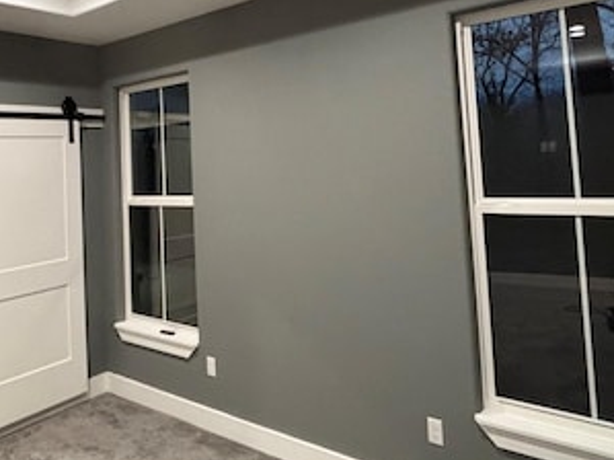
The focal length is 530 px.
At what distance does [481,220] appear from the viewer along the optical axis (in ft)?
8.05

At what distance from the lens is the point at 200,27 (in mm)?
3168

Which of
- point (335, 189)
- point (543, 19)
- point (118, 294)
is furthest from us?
point (118, 294)

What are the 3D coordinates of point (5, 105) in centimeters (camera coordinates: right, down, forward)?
(-202, -83, 327)

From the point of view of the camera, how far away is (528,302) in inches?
96.5

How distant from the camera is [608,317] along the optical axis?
231 cm

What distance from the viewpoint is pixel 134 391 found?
3.92 m

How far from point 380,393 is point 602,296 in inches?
42.2

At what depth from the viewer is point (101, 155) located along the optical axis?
12.8 ft

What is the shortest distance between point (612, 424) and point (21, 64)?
3.79m

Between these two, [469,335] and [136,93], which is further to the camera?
[136,93]

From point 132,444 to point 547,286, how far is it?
2.45 meters

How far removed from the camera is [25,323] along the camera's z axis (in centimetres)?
352

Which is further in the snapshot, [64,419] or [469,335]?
[64,419]

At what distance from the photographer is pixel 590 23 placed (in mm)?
2129

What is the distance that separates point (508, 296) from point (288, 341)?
3.87ft

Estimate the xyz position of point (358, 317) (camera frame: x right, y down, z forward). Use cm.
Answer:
(23, 39, 277)

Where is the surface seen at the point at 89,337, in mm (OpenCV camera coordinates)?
(-1609, 744, 3952)

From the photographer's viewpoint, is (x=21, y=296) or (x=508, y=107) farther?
(x=21, y=296)

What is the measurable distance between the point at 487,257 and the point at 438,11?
1.12m

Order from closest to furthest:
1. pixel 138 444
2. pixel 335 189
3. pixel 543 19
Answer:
pixel 543 19
pixel 335 189
pixel 138 444

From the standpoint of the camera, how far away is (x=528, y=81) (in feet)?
7.52

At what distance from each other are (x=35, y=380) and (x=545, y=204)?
128 inches
